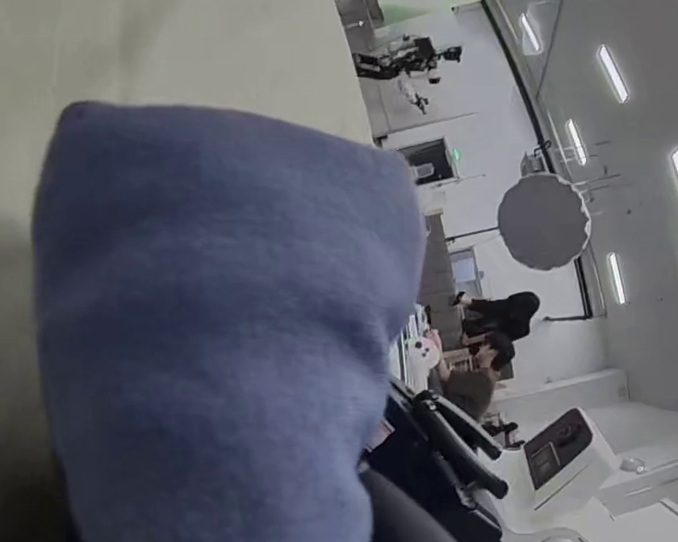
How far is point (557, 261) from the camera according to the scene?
363.7 cm

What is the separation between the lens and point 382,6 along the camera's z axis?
4.964 meters

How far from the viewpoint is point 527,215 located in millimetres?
3801

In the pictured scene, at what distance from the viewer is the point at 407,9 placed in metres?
4.914

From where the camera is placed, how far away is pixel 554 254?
364.8cm

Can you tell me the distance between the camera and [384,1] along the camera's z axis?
196.22 inches

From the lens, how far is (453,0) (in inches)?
191.23
